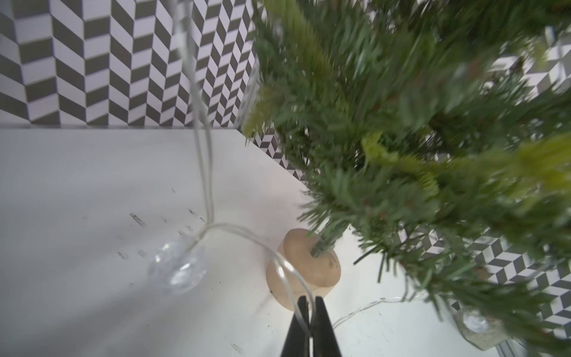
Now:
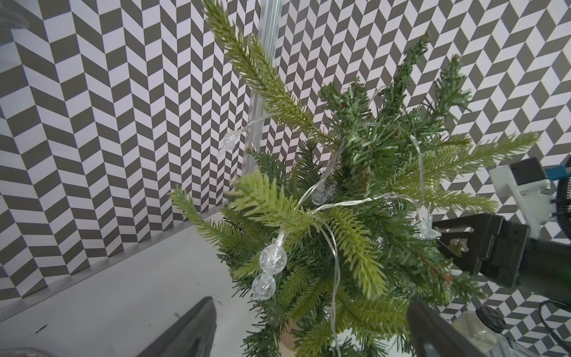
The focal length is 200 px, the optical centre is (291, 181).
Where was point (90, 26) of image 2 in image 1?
out of view
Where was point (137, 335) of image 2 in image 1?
[85, 239]
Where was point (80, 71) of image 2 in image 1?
out of view
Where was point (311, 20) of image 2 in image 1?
out of view
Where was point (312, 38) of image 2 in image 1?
out of view
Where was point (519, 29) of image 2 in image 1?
out of view
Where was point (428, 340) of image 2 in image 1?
on the gripper
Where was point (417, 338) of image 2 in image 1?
on the gripper
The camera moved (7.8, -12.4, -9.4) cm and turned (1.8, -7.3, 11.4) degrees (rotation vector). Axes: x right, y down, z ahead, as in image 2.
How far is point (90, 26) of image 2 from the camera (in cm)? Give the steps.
In image 1: out of view, so can't triangulate
Estimated depth ≈ 24.9 cm
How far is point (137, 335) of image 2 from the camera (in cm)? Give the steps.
In image 1: (85, 239)
Lens distortion: small, but non-square pixels can throw off triangulation
Estimated depth ≈ 29.4 cm
